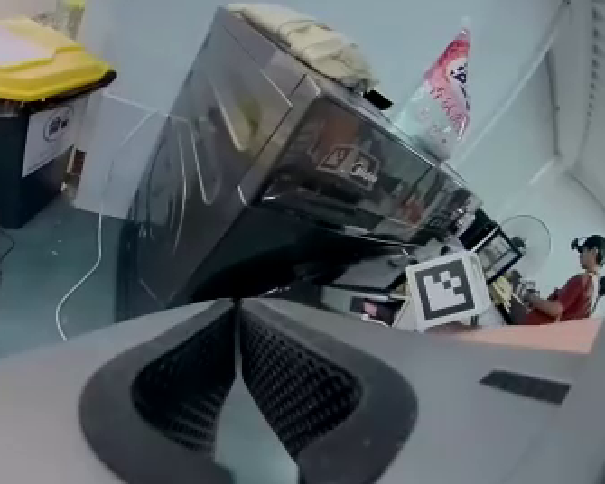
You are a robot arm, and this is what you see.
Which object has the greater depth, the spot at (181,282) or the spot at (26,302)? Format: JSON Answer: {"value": "spot at (26,302)"}
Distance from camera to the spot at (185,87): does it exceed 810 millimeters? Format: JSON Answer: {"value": false}
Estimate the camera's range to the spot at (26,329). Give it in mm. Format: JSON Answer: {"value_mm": 508}
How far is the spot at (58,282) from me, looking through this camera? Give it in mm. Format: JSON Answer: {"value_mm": 625}
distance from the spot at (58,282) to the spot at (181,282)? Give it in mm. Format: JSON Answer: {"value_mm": 611}
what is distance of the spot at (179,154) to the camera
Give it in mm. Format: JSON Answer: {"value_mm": 450}
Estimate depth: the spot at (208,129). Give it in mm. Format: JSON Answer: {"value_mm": 360}
